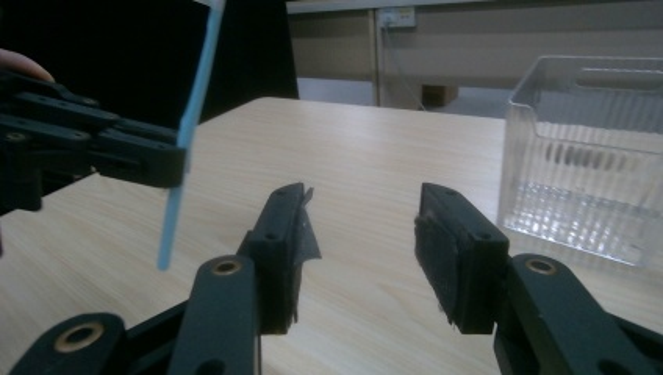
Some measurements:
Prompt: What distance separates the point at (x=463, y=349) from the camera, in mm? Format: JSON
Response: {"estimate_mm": 194}

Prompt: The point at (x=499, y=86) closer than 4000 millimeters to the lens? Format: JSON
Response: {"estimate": true}

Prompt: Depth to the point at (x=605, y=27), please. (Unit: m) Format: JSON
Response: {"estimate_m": 1.175}

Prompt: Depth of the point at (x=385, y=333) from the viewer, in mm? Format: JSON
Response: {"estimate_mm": 210}

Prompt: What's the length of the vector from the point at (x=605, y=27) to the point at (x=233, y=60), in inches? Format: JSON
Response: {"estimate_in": 55.3}

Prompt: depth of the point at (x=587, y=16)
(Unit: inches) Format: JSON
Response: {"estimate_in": 46.8}

